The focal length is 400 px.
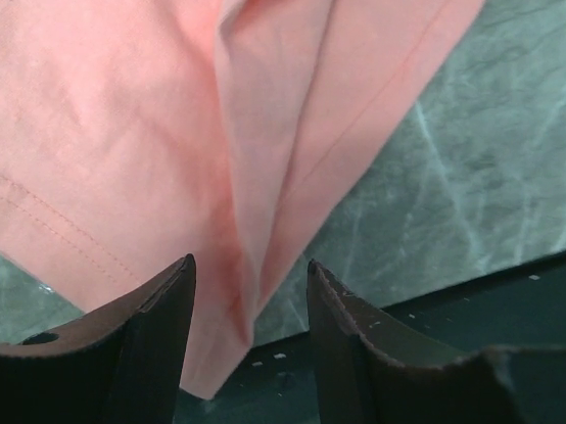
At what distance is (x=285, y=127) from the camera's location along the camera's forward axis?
0.510 feet

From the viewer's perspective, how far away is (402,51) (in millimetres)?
170

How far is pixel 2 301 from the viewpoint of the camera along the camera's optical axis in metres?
0.158

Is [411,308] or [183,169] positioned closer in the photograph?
[183,169]

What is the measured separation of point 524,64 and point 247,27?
0.414 ft

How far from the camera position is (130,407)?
7.9 cm

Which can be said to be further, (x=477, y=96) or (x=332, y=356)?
(x=477, y=96)

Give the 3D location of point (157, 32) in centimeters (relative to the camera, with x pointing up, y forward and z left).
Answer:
(6.6, 14.5, 4.6)

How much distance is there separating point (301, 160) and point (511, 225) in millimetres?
109

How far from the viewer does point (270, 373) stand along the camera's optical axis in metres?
0.184

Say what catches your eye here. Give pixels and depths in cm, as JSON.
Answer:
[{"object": "hem", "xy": [48, 219], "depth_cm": 15.5}]

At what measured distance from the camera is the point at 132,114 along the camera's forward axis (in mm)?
147

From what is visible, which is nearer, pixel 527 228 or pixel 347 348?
pixel 347 348

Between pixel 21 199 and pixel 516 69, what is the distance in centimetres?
21.5

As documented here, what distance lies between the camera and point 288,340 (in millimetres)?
184

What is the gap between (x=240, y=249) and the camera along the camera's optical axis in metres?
0.163

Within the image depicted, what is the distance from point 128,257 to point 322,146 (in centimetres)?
9.2

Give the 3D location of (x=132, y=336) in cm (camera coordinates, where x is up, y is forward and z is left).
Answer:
(-2.6, 8.0, 3.1)
